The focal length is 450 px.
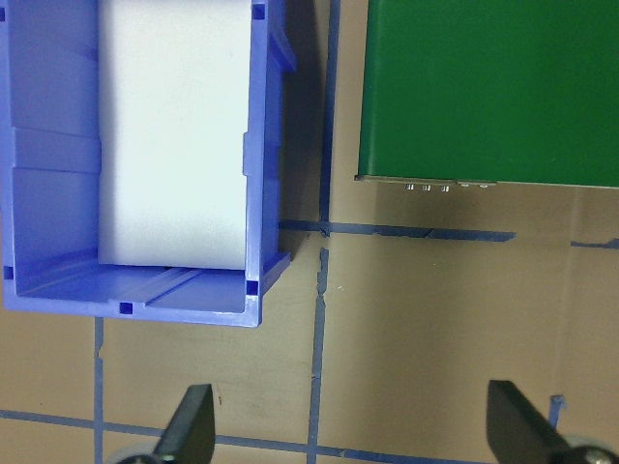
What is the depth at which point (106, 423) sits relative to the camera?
0.497m

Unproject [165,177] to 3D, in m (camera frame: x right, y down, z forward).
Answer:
(-0.141, -0.053, 0.428)

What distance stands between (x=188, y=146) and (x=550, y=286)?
370mm

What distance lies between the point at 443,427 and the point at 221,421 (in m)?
0.232

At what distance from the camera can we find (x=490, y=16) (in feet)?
1.135

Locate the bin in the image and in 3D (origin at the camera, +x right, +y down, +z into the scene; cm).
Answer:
(39, 145), at (-21.8, -6.9, 35.5)

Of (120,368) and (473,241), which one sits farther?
(120,368)

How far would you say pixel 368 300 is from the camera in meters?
0.449

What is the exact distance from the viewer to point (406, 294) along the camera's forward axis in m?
0.444

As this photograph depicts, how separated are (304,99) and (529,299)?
291 mm

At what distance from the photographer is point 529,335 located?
0.434m

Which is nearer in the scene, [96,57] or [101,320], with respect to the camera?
[96,57]

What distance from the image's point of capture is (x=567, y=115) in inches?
13.65

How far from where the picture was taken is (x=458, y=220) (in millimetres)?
430

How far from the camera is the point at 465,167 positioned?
35.7cm

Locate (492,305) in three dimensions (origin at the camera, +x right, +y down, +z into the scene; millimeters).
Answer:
(175, 72, 435)

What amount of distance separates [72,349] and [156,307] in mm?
235

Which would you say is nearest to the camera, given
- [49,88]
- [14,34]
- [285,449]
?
[14,34]
